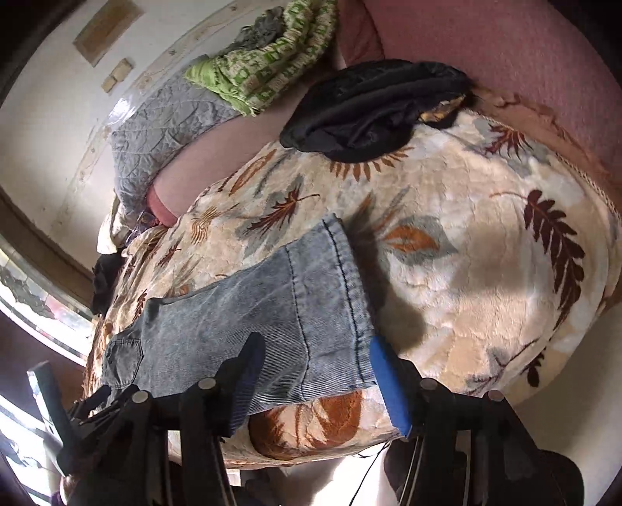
the surface at column 297, row 156 distance to camera: 44 cm.
the surface at column 313, row 153-the surface at column 368, row 278 closer to camera: The surface at column 368, row 278.
Distance (the surface at column 202, row 158, the surface at column 488, row 364): 83 cm.
straight-line distance the surface at column 316, row 345 to the surface at column 297, row 156: 39 cm.
the surface at column 202, row 158 observed depth: 64 cm.
the surface at column 316, row 345 distance from viewpoint: 18 cm.
z offset the surface at column 186, row 378 from the surface at column 488, row 364: 12 cm.
